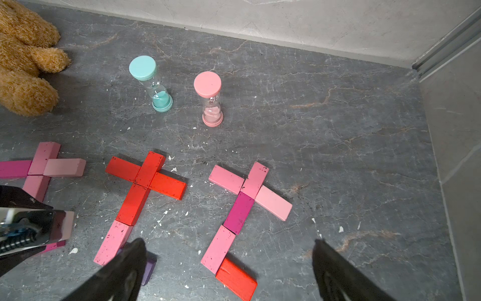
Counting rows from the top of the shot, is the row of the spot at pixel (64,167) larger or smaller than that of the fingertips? Smaller.
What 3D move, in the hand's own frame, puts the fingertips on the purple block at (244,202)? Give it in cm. 2.0cm right / 11.5cm down / 16.0cm forward.
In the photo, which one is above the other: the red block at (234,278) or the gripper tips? The gripper tips.
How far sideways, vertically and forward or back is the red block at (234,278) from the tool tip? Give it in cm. 0.3cm right / 18.8cm down / 8.5cm forward.
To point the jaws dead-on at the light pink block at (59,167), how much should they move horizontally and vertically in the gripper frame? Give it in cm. 31.6cm left / 7.5cm down.
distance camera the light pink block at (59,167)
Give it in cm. Roughly 30.6cm.
